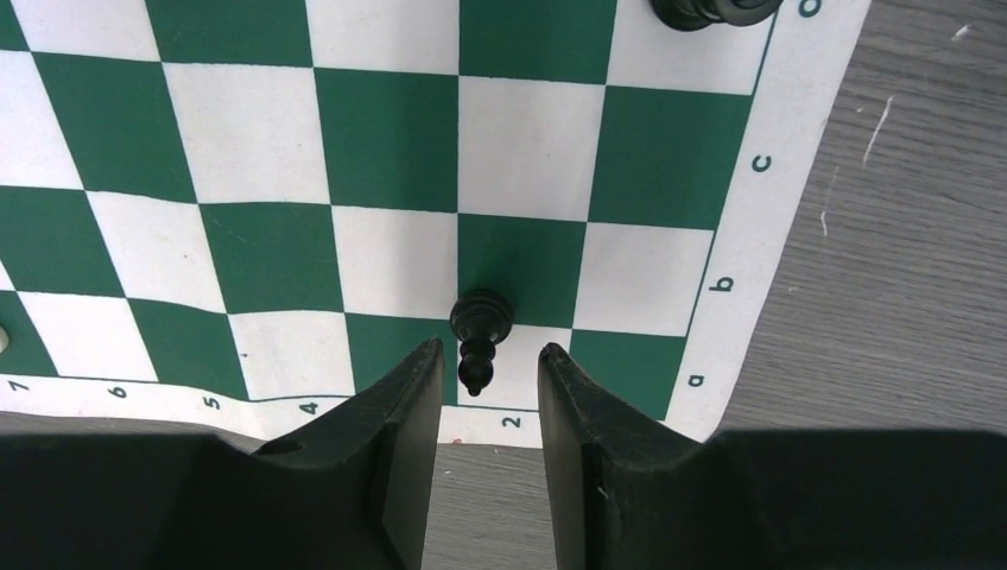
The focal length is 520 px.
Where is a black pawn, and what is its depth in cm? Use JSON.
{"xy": [480, 311], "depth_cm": 15.6}
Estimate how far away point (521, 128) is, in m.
0.14
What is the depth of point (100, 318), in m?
0.17
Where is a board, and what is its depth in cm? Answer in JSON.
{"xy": [291, 166], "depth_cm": 14.3}
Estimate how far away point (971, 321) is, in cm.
15.9
